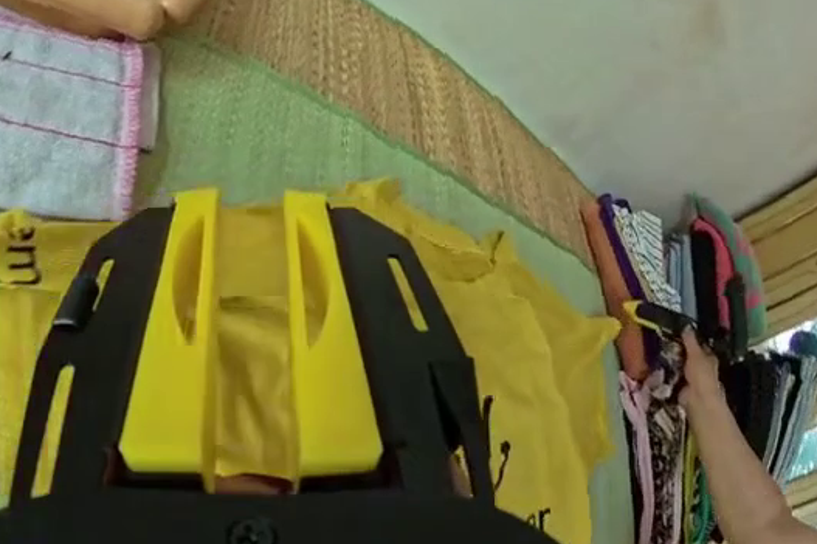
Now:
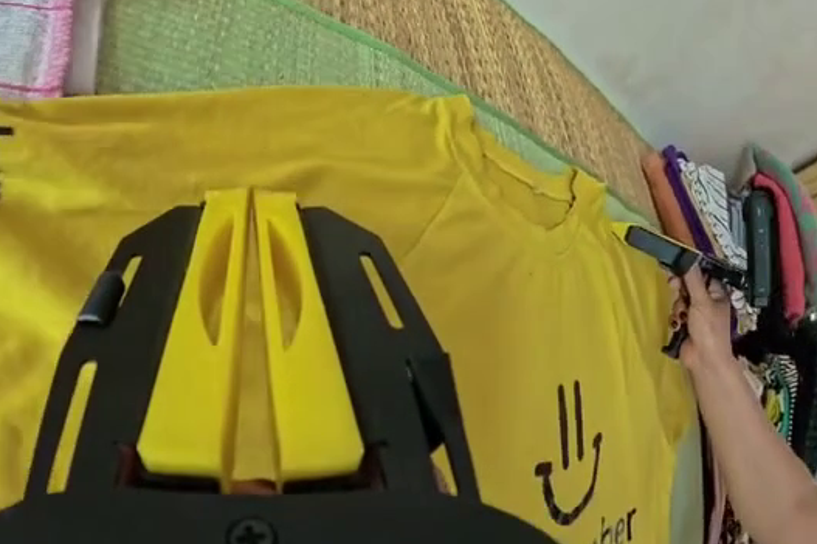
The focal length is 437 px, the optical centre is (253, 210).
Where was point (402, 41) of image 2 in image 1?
[367, 109]
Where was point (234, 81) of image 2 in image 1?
[245, 142]
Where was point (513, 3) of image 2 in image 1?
[469, 70]
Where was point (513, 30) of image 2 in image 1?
[466, 94]
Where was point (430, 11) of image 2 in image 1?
[393, 83]
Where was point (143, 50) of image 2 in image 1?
[184, 116]
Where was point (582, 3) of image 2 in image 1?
[529, 72]
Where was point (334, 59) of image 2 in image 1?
[314, 126]
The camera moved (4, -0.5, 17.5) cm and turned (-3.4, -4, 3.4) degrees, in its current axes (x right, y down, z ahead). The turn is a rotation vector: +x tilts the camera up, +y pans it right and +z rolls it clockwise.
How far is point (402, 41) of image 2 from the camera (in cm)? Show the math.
In image 1: (367, 109)
Lens distortion: too large to triangulate
Estimated depth ≈ 55.1 cm
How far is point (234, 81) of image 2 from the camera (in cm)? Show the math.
In image 1: (245, 142)
Lens distortion: small
Corrected for the turn = (245, 142) rotated by (3.4, 4, -3.4) degrees = (271, 115)
Parallax in x = 271 - 234 = 37 px
Pixels from centre = 271 - 253 = 18 px
Depth = (focal length · move right - pixels from centre · move ahead) / parallax = (437 · 4 - 18 · 17.5) / 37 = (1748 - 315) / 37 = 1433 / 37 = 38.7 cm
